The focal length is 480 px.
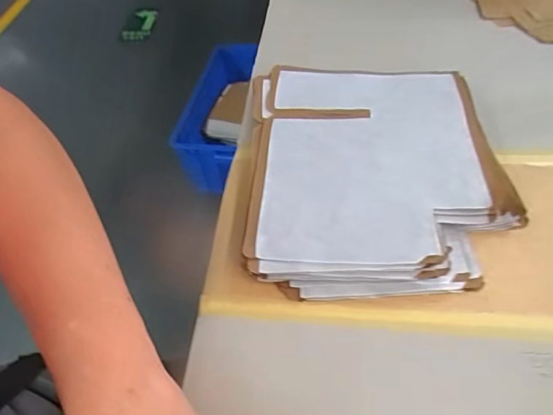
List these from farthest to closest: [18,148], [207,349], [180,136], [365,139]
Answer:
[180,136], [365,139], [207,349], [18,148]

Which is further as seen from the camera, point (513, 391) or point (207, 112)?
point (207, 112)

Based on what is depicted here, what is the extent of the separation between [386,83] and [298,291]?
0.804 ft

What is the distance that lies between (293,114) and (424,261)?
201mm

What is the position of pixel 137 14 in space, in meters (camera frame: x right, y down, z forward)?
(-0.620, -0.864, 2.126)

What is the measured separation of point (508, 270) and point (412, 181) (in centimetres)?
9.9

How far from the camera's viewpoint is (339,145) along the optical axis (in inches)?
17.01

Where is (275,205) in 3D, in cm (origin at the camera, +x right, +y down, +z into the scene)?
(-0.1, -0.1, 38.7)

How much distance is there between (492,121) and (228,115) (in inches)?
38.58

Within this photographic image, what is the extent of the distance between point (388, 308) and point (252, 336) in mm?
100

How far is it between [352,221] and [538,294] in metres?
0.143

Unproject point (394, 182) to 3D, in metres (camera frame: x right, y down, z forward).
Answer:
(0.098, -0.021, 0.393)

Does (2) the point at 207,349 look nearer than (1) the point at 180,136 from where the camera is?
Yes

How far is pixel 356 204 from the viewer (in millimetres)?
382

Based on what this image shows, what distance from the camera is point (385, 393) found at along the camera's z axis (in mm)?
300

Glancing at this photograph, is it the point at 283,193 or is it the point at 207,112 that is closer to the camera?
the point at 283,193

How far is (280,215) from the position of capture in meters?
0.379

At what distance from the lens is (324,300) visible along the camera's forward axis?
348mm

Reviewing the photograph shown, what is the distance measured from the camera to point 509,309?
337 mm

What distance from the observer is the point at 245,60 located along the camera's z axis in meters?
1.451

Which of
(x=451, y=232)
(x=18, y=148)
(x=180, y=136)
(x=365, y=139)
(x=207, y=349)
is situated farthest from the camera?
(x=180, y=136)

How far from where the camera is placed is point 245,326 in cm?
34.2

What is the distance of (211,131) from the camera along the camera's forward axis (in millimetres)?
1389
